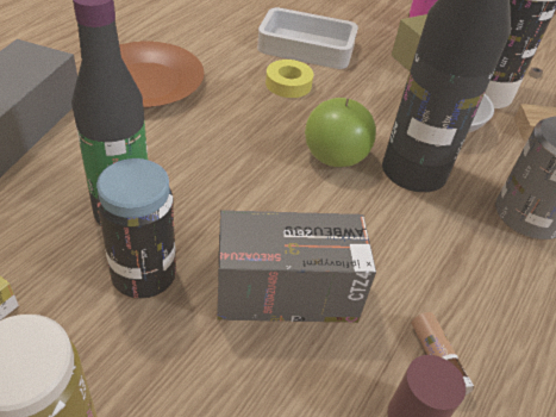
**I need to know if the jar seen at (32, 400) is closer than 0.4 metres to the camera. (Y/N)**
Y

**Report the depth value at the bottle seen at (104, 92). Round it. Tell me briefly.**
Maybe 0.45 metres.

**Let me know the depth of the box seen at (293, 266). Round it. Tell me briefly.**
0.45 metres or so.

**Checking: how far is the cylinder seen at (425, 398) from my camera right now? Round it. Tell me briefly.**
Close to 0.40 metres.

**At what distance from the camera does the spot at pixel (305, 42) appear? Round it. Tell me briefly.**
Around 0.78 metres.

